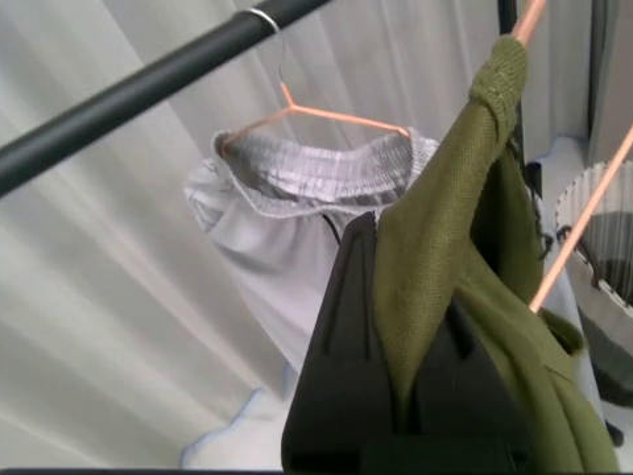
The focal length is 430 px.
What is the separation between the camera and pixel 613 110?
4.745 feet

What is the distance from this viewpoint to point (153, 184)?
3.130 feet

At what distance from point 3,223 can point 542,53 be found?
5.377 feet

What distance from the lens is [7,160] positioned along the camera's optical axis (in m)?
0.276

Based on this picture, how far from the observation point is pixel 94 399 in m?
1.113

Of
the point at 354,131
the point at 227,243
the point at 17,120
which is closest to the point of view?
the point at 227,243

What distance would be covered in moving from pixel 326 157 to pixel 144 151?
0.602 m

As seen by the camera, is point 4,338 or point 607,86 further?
point 607,86

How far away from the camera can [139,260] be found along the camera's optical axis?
1.013 m

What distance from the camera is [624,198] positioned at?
1.037 m

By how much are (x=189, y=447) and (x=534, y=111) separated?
169.7 cm

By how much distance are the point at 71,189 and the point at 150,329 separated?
41.2 cm

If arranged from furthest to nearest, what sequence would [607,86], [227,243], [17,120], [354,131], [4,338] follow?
[607,86] → [354,131] → [4,338] → [17,120] → [227,243]

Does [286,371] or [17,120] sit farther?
[286,371]

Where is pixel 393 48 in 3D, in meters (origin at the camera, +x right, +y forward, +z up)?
(0.212, 1.158, 0.516)

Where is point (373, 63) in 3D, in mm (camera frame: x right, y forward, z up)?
(156, 1145, 466)

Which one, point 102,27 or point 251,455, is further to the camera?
point 251,455

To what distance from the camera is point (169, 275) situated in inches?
41.90

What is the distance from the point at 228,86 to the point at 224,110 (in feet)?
0.169

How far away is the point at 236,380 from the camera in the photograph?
4.421 feet

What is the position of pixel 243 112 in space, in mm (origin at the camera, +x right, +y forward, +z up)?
(-163, 984, 282)

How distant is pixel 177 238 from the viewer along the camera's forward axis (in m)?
1.039

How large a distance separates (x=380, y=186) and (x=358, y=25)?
838 millimetres
